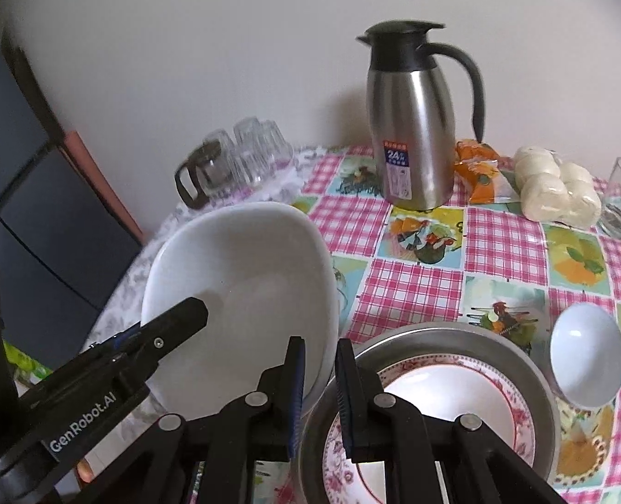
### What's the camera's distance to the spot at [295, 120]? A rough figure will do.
The depth is 60 cm.

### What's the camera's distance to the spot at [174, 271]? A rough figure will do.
The depth is 15 cm.

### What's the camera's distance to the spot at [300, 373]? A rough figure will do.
The depth is 9 cm.

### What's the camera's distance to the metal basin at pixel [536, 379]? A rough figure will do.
The depth is 17 cm.

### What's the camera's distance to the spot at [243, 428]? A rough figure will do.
The depth is 6 cm.

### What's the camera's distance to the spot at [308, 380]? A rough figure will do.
The depth is 11 cm.

